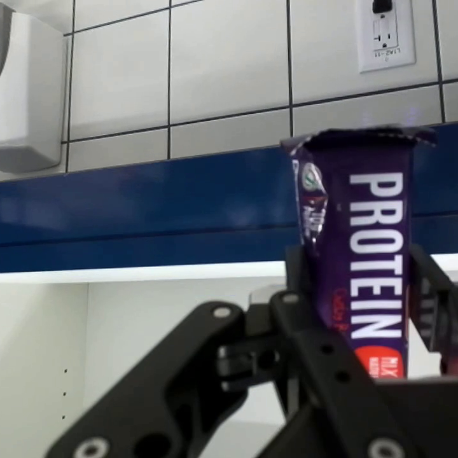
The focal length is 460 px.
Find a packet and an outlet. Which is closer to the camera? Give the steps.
Packet: pixel (352, 164), depth ≈ 14.1 cm
Outlet: pixel (385, 45), depth ≈ 62.4 cm
Compare the depths: 14.1 < 62.4
Answer: packet
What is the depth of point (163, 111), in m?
0.737
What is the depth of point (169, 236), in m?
0.311
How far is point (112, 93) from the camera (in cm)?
77.8
